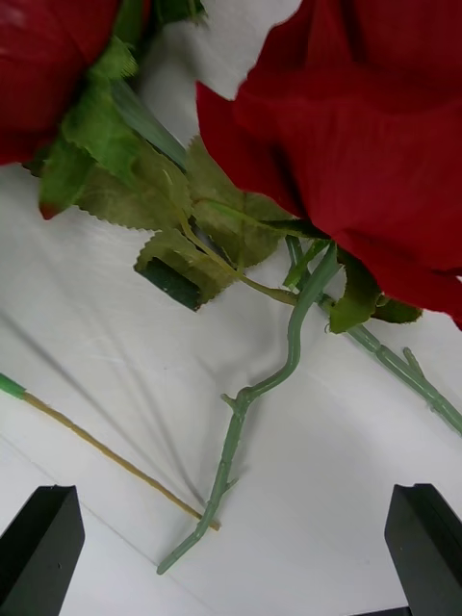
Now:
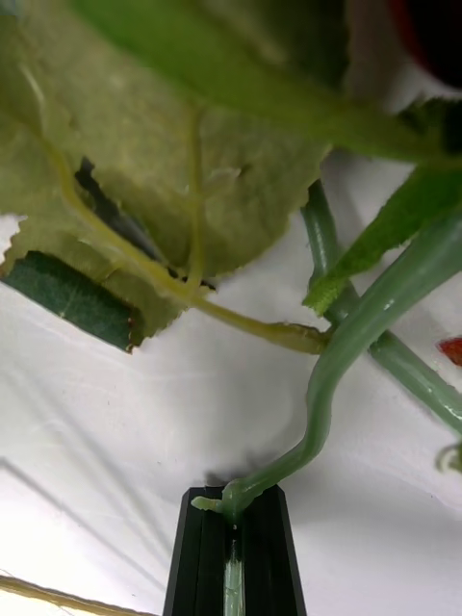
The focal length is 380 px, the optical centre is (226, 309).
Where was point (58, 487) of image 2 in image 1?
[95, 388]
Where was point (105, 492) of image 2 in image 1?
[127, 390]
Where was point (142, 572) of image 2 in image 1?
[144, 457]
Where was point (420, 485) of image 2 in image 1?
[316, 375]
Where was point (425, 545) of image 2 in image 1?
[322, 418]
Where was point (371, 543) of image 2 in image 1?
[291, 419]
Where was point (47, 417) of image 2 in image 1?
[98, 334]
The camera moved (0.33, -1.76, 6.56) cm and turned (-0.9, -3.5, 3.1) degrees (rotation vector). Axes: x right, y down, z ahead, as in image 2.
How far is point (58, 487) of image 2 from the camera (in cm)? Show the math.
Match in image 1: (95, 388)
Lens distortion: small
Corrected for the turn = (95, 388) rotated by (0.9, 3.5, -3.1) degrees = (125, 387)
Disparity in y = 387 - 487 = -100 px
Pixels from centre = 387 - 309 = 78 px
Depth = (focal length * move down - pixels from centre * move ahead) / disparity = (380 * (-1.76) - 78 * 6.56) / (-100) = (-668.8 - 511.68) / (-100) = -1180.48 / (-100) = 11.8 cm
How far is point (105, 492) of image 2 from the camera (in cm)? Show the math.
Match in image 1: (127, 390)
Lens distortion: small
Corrected for the turn = (127, 390) rotated by (0.9, 3.5, -3.1) degrees = (156, 387)
Disparity in y = 387 - 492 = -105 px
Pixels from centre = 387 - 309 = 78 px
Depth = (focal length * move down - pixels from centre * move ahead) / disparity = (380 * (-1.76) - 78 * 6.56) / (-105) = (-668.8 - 511.68) / (-105) = -1180.48 / (-105) = 11.2 cm
